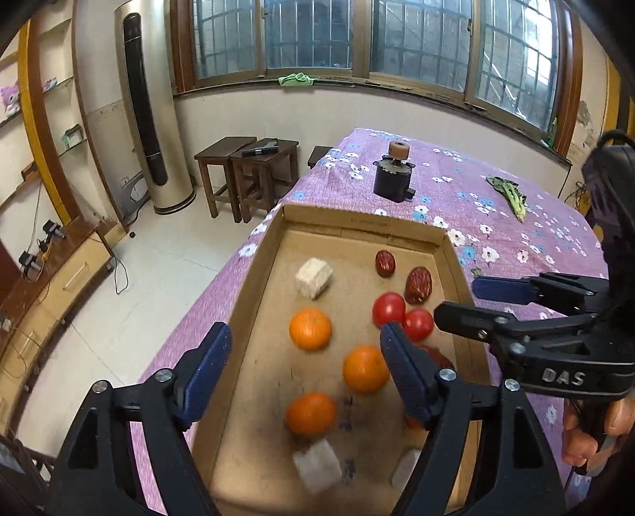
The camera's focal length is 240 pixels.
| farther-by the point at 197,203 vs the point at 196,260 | 40.6 cm |
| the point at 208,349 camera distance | 8.9 cm |
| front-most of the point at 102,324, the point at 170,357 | the point at 170,357 |
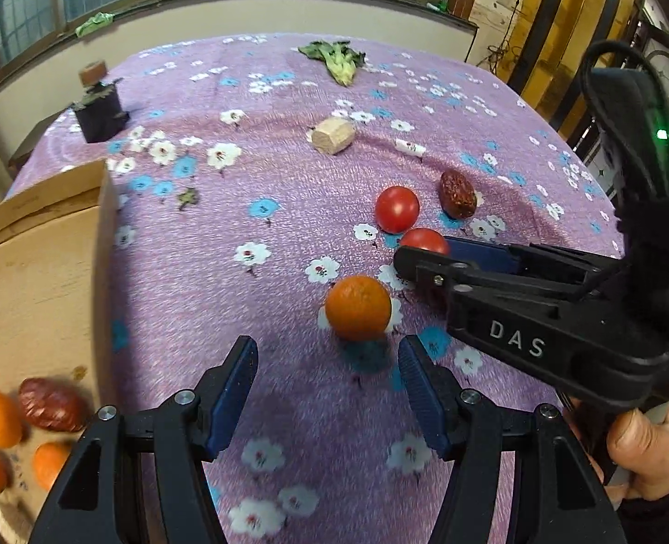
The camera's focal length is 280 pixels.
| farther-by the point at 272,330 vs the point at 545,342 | 8.4 cm |
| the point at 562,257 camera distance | 11.9 cm |
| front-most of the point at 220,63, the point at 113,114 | the point at 113,114 |
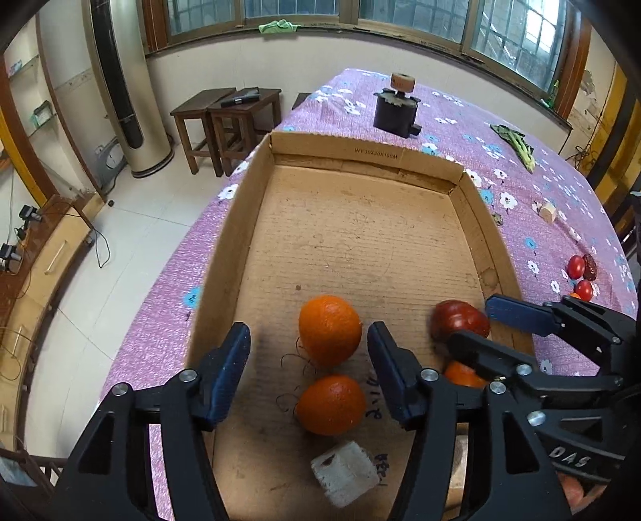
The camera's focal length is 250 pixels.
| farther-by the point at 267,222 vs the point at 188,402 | 12.6 cm |
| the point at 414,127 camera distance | 28.8 cm |
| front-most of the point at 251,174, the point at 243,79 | the point at 251,174 |
